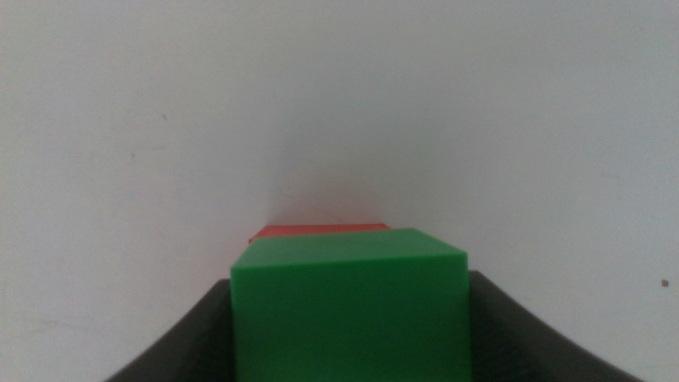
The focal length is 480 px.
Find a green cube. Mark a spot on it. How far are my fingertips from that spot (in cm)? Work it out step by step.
Where the fingertips would meet: pixel (355, 316), depth ≈ 11.9 cm
Green cube: pixel (350, 301), depth ≈ 10.2 cm
Ahead = object depth - fingertip depth = 10.2 - 11.9 = -1.7 cm
Right of the fingertips ≈ -0.2 cm
Down from the fingertips ≈ -0.8 cm
Distance = sqrt(ahead^2 + right^2 + down^2) = sqrt((-1.7)^2 + (-0.2)^2 + (-0.8)^2) = 1.9 cm
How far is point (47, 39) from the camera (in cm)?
18.6
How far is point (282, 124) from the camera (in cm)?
19.4
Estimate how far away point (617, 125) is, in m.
0.207
